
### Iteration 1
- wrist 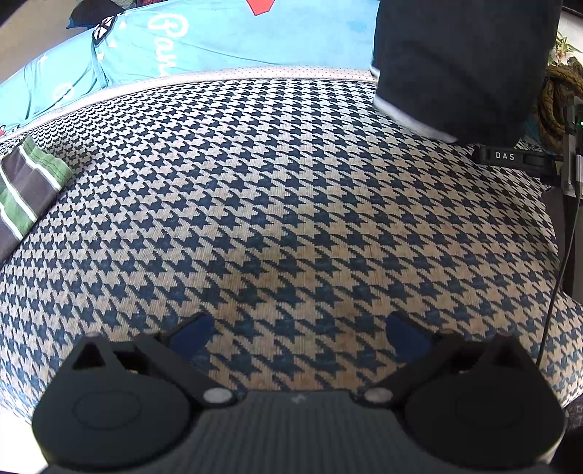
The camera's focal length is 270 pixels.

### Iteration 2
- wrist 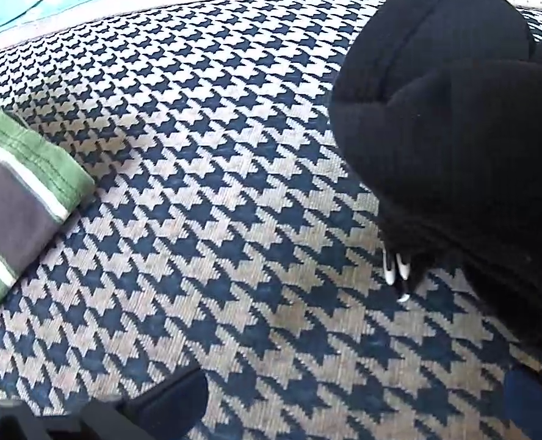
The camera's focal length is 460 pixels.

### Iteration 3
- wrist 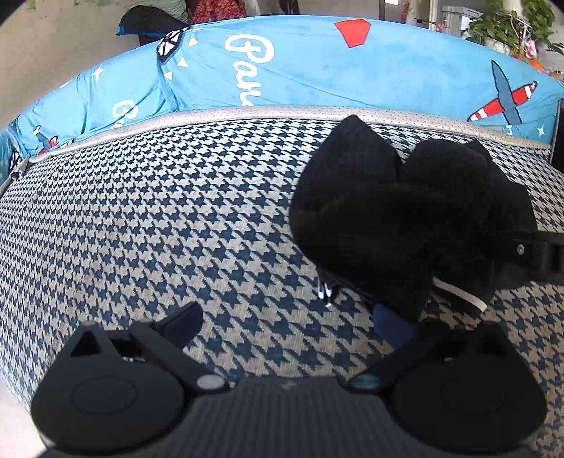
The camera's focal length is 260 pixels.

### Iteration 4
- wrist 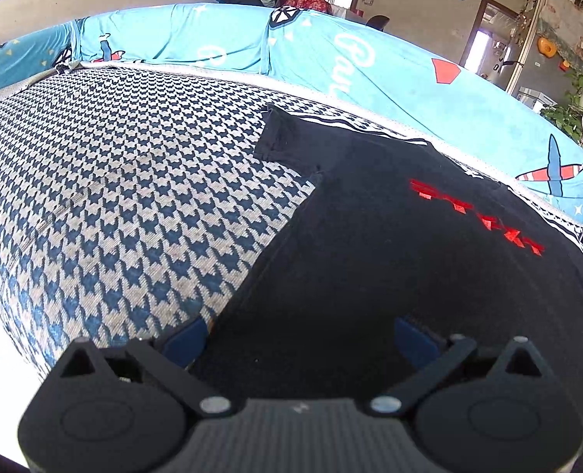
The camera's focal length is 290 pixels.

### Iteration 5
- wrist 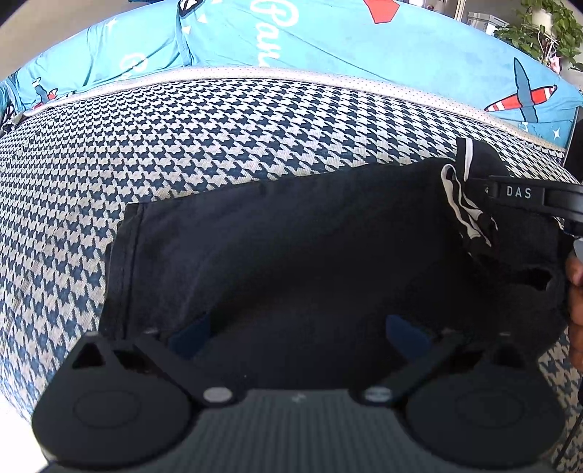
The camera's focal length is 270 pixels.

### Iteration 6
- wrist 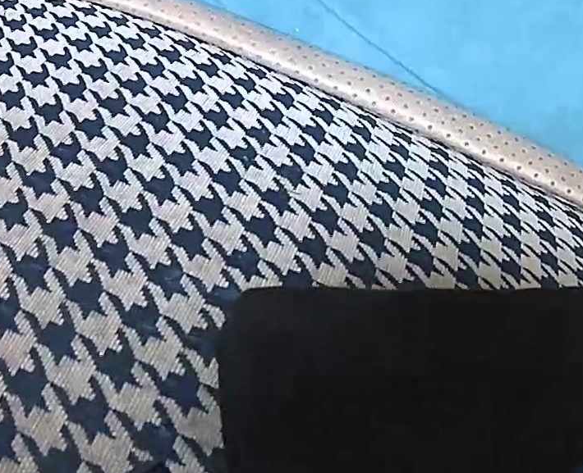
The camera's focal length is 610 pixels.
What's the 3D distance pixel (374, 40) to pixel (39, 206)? about 25.4 cm
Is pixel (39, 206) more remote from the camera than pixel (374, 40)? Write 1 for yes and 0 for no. 0
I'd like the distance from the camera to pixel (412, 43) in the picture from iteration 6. about 40.1 cm
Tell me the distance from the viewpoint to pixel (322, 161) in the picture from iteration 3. about 18.1 cm
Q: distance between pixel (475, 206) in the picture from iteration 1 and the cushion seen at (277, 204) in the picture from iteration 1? about 19.8 cm
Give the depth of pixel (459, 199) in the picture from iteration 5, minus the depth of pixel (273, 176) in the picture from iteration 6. -11.3 cm
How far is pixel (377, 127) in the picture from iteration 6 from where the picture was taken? about 37.5 cm
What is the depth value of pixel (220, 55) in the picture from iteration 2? about 33.5 cm
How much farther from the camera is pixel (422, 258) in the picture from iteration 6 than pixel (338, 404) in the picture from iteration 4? 23.8 cm
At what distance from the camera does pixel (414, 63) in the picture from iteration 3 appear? about 32.9 cm
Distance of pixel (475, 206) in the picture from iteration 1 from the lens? about 23.3 cm
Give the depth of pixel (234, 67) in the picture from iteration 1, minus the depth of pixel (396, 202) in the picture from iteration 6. 8.3 cm
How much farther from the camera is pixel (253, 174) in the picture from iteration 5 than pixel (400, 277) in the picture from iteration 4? 4.0 cm
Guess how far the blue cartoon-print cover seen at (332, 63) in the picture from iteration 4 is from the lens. about 47.2 cm
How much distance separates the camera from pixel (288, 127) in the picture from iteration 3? about 37.4 cm
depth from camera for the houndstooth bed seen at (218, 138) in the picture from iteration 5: about 27.2 cm
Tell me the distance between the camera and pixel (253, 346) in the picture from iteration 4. about 14.7 cm
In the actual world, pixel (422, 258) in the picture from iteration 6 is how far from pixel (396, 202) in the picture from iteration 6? about 4.1 cm
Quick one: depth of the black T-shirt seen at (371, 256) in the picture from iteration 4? about 21.0 cm
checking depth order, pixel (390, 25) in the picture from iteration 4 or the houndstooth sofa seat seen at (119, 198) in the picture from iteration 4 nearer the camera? the houndstooth sofa seat seen at (119, 198) in the picture from iteration 4
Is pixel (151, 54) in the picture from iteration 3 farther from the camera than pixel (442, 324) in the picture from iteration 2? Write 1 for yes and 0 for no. 1
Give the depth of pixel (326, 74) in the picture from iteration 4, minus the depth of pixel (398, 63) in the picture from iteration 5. 13.6 cm
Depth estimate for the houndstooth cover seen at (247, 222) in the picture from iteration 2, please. about 23.2 cm
